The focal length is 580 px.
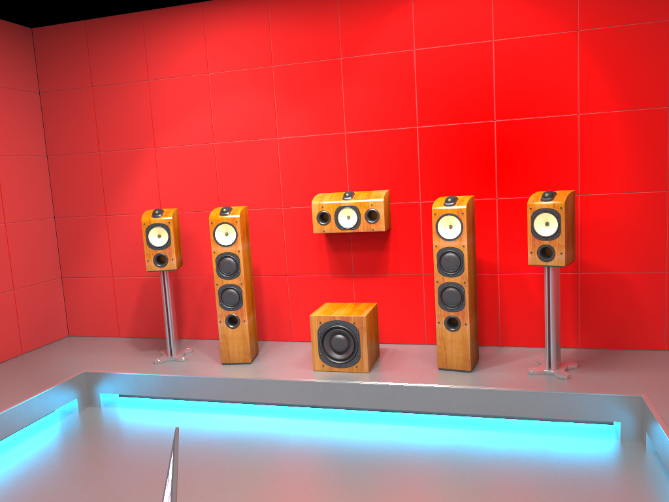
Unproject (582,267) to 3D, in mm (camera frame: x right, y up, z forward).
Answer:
(1587, -107, 3708)

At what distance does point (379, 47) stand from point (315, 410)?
2.41m

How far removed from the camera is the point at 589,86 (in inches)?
140

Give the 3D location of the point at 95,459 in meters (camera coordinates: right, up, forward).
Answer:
(-1.31, -1.14, 3.17)

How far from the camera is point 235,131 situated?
4222 millimetres

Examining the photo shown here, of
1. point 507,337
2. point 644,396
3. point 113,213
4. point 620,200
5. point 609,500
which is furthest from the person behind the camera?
point 113,213

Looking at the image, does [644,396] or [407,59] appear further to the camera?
[407,59]

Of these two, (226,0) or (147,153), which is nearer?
(226,0)

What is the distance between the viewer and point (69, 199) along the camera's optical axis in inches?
185

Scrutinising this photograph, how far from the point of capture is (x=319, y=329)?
360 cm

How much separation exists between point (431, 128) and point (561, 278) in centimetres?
129

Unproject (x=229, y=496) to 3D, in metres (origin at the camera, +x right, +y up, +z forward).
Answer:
(-0.49, -1.15, 2.72)

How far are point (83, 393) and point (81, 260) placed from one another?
1.28m

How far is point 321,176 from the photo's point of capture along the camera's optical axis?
409 cm

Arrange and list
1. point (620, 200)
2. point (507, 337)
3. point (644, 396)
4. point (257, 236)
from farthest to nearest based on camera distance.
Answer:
point (257, 236) → point (507, 337) → point (620, 200) → point (644, 396)

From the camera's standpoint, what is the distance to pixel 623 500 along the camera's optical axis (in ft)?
8.21

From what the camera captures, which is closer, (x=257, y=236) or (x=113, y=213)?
(x=257, y=236)

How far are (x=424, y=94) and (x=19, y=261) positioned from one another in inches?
128

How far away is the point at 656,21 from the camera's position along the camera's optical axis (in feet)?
11.2

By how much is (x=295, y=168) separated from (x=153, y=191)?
1.17 m

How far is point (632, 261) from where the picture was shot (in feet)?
11.9

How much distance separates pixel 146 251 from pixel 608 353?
3068 mm

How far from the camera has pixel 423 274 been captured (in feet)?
13.1
